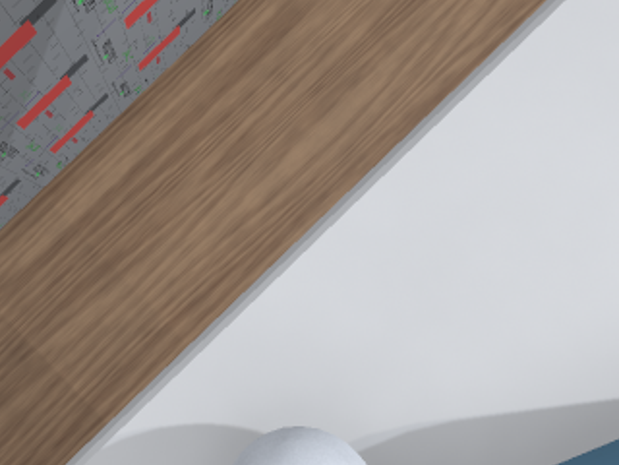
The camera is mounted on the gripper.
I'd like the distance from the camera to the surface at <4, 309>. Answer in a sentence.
The range from the camera to the surface at <4, 309> is 1049 millimeters.
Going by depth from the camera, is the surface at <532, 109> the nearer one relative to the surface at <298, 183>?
Yes.
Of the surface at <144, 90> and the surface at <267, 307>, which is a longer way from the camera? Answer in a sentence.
Between the surface at <144, 90> and the surface at <267, 307>, the greater distance from the camera belongs to the surface at <144, 90>.
